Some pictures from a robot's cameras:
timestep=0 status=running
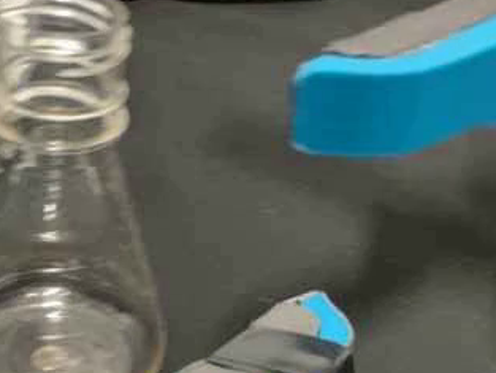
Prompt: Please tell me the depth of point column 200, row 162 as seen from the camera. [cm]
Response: 39.2 centimeters.

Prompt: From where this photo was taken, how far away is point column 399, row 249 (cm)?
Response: 35.9 centimeters.

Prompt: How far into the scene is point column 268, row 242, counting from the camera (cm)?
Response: 34.3 centimeters.

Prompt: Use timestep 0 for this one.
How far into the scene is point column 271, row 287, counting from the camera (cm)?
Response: 31.5 centimeters.

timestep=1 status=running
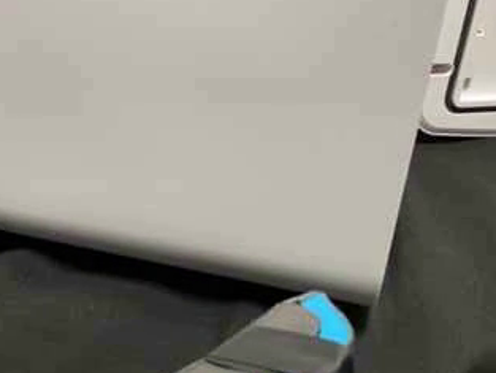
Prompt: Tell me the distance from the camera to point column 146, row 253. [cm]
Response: 37.1 centimeters.

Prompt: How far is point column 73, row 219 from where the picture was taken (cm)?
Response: 36.8 centimeters.

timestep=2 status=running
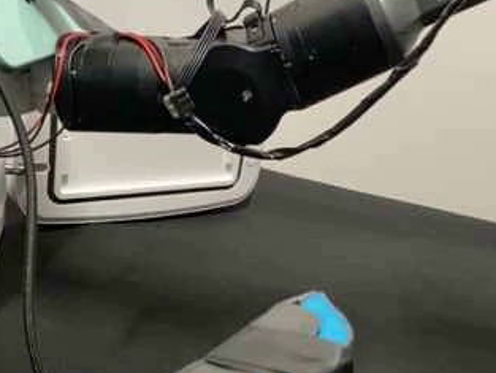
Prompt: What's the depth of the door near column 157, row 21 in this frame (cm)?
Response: 62.9 centimeters.

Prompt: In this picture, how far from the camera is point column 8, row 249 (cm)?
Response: 58.3 centimeters.

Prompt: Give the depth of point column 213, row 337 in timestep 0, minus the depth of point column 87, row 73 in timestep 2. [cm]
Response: -14.1 centimeters.

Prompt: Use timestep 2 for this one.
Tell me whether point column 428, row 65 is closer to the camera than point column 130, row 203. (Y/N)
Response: N.

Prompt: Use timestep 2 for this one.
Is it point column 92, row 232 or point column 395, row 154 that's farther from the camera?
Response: Point column 395, row 154.

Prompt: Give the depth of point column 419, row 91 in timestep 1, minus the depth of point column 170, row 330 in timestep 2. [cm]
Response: -22.2 centimeters.

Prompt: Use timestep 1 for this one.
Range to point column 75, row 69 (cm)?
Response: 32.5 centimeters.

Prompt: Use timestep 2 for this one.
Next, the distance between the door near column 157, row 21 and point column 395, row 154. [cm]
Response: 35.2 centimeters.

